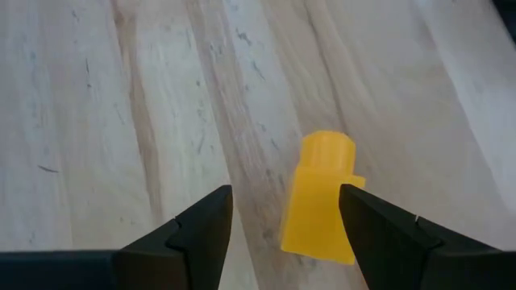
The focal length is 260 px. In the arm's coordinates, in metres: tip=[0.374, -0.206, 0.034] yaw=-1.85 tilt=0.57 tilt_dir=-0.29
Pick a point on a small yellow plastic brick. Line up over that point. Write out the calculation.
Small yellow plastic brick: pixel (314, 238)
Where the gripper would land: (278, 196)
Offset right in the picture ≈ 0.014 m
Offset up in the picture ≈ -0.019 m
Picture right, in the arm's axes = (cos(yaw), sin(yaw)) = (cos(-1.85), sin(-1.85)) = (-0.276, -0.961)
Picture up, in the arm's axes = (-sin(yaw), cos(yaw)) = (0.961, -0.276)
Move = offset right * picture right + offset up * picture up = 0.014 * (-0.276, -0.961) + (-0.019) * (0.961, -0.276) = (-0.022, -0.008) m
New position = tip + move = (0.374, -0.206) + (-0.022, -0.008) = (0.352, -0.214) m
Length of the move = sqrt((-0.022)^2 + (-0.008)^2) = 0.023 m
Lined up already (within 0.02 m)? 0.023 >= 0.02, so no
